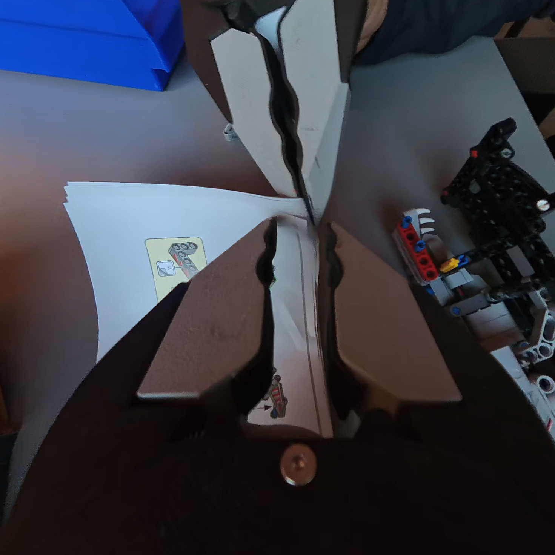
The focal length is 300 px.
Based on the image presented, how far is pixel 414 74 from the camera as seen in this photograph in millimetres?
250

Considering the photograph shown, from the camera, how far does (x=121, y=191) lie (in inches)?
6.07

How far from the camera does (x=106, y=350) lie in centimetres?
20.1

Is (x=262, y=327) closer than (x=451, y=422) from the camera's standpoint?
No

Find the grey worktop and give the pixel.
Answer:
[402, 132]

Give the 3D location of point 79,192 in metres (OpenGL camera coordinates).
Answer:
(-0.098, 0.043, -0.157)

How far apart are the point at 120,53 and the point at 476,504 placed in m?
0.306

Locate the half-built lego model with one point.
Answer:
(508, 282)

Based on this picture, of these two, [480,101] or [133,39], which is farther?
[480,101]

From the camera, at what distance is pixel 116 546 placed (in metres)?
0.047

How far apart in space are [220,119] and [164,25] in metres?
0.070

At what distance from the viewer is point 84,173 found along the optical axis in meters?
0.240

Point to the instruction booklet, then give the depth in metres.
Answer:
(159, 223), 0.158 metres

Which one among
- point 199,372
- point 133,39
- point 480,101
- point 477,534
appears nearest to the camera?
point 477,534

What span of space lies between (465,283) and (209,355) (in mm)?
170

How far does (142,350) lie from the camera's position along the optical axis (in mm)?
78

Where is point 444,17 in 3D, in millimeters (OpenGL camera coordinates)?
(140, 217, -225)

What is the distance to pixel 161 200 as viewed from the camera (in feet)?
0.502

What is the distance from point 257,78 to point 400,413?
0.146 m

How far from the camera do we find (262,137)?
0.464 feet
